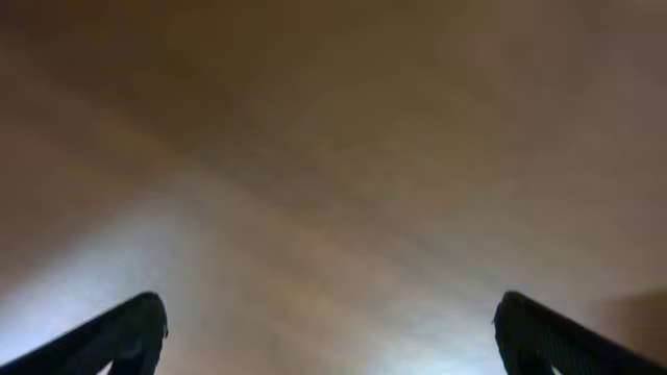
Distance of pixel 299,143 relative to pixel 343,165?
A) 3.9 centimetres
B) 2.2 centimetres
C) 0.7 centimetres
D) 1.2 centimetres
A
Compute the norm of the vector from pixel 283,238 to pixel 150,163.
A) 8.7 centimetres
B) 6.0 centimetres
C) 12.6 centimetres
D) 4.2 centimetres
C
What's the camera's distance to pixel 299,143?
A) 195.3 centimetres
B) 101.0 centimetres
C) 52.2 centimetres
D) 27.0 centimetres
D
